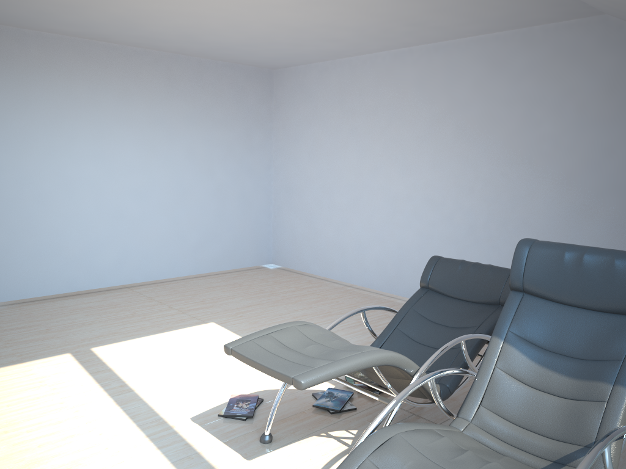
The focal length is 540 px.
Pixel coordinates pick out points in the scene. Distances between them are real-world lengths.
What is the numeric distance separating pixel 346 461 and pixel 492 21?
4.31 meters

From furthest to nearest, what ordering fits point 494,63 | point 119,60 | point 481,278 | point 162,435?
point 119,60, point 494,63, point 481,278, point 162,435

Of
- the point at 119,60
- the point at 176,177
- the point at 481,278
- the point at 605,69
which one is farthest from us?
the point at 176,177

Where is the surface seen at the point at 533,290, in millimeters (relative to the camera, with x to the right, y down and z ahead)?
(1135, 288, 2791)

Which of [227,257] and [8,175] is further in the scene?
[227,257]

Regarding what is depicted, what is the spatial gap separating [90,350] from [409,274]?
3.56 meters

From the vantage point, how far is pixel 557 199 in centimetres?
506

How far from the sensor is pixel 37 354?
4.47 meters

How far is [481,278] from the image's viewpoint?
3699 millimetres

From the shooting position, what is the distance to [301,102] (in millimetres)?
7561

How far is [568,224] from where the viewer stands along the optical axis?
5001 mm

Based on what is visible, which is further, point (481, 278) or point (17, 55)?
point (17, 55)

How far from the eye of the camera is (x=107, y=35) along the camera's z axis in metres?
5.93

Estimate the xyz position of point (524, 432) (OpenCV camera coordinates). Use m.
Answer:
(0.96, 0.90, 2.46)

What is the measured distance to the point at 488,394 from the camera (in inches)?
103

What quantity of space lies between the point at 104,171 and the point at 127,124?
0.65m

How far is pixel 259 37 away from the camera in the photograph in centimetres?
584

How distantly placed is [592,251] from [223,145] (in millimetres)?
5688

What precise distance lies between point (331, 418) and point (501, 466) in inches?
60.6

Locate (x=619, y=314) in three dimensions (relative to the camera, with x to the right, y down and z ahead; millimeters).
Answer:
(1424, 370, 2518)

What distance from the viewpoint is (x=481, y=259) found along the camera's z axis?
5691 millimetres

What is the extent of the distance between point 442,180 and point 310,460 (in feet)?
12.4

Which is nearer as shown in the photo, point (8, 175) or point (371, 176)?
point (8, 175)
